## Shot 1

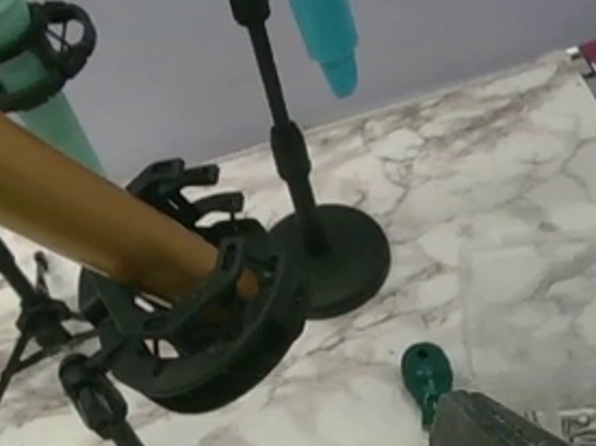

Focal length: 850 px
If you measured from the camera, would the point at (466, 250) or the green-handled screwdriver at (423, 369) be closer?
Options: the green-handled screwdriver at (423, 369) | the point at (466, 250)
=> the green-handled screwdriver at (423, 369)
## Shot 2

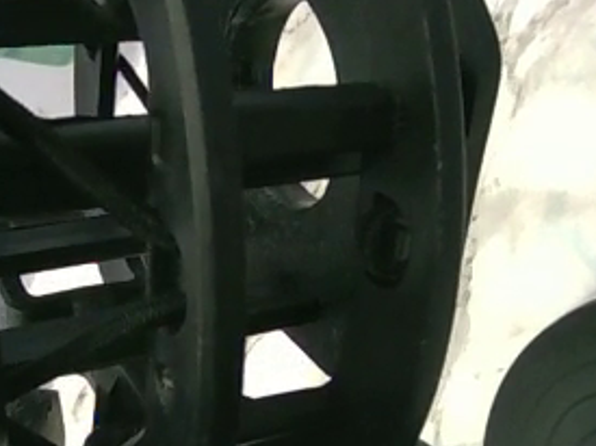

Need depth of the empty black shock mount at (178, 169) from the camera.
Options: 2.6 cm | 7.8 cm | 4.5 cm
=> 7.8 cm
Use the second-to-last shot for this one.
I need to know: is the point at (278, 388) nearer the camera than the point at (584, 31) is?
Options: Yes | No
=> Yes
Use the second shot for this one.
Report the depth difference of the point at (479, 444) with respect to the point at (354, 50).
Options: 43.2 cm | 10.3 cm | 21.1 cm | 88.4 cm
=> 21.1 cm
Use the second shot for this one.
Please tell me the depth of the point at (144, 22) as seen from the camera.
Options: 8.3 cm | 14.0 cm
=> 8.3 cm
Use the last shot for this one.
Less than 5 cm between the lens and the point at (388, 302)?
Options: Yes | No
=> No
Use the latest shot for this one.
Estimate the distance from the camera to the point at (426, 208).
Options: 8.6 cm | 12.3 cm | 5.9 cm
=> 8.6 cm
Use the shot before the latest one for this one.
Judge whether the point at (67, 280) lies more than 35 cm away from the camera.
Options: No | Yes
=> Yes
